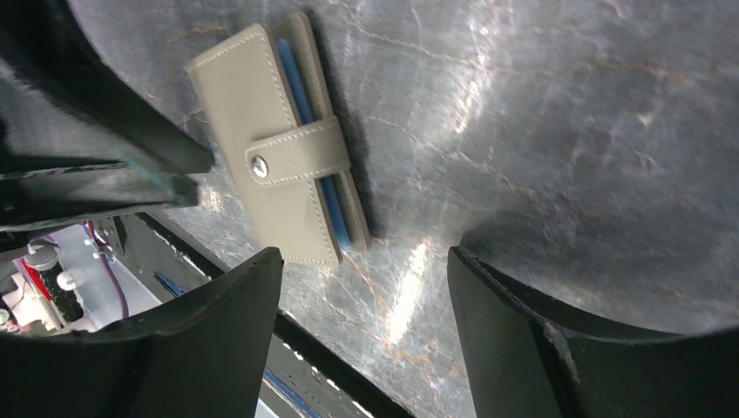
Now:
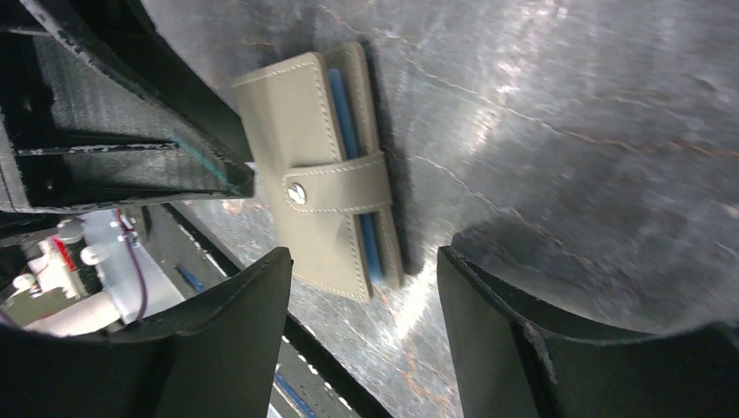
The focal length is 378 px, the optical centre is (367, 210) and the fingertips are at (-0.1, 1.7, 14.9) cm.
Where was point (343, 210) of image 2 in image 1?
[304, 175]
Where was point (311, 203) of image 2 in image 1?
[273, 174]
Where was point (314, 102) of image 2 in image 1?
[265, 72]
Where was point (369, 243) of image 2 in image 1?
[333, 208]
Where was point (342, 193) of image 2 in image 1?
[301, 159]
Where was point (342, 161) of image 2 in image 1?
[298, 127]
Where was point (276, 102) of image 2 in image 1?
[231, 77]
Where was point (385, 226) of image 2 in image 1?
[346, 189]
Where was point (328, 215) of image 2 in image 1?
[290, 183]
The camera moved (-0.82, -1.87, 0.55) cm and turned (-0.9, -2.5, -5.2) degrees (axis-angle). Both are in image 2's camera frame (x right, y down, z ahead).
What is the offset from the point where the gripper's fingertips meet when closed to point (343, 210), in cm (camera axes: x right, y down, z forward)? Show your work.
Match in image 1: (304, 175)
Lens distortion: small
Without the rotation = (304, 175) rotated by (0.9, 2.5, 5.2) degrees = (324, 164)
Disparity in y = 164 - 210 = -46 px
Pixels from centre = 164 - 210 = -46 px
Depth = (focal length * move down - pixels from centre * move ahead) / disparity = (378 * (-1.87) - (-46) * 0.55) / (-46) = (-706.86 - (-25.3)) / (-46) = -681.56 / (-46) = 14.8 cm
Right of the camera = (x - centre x) * depth / focal length = (343 - 367) * 14.8 / 378 = -0.9 cm
Down from the camera = (y - centre y) * depth / focal length = (210 - 210) * 14.8 / 378 = 0.0 cm
From the fingertips = (right, down, depth) - fingertips = (-0.9, 0.0, 14.8) - (-0.1, 1.7, 14.9) = (-0.8, -1.7, -0.1) cm
Between the fingers? maybe
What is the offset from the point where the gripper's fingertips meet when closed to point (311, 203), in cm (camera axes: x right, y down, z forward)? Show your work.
Match in image 1: (273, 174)
Lens distortion: small
Without the rotation = (273, 174) rotated by (0.9, 2.5, 5.2) degrees = (294, 161)
Disparity in y = 161 - 203 = -42 px
Pixels from centre = 161 - 210 = -49 px
Depth = (focal length * move down - pixels from centre * move ahead) / disparity = (378 * (-1.87) - (-49) * 0.55) / (-42) = (-706.86 - (-26.95)) / (-42) = -679.91 / (-42) = 16.2 cm
Right of the camera = (x - centre x) * depth / focal length = (311 - 367) * 16.2 / 378 = -2.4 cm
Down from the camera = (y - centre y) * depth / focal length = (203 - 210) * 16.2 / 378 = -0.3 cm
From the fingertips = (right, down, depth) - fingertips = (-2.4, -0.3, 16.2) - (-0.1, 1.7, 14.9) = (-2.3, -2.0, 1.3) cm
Between the fingers? no
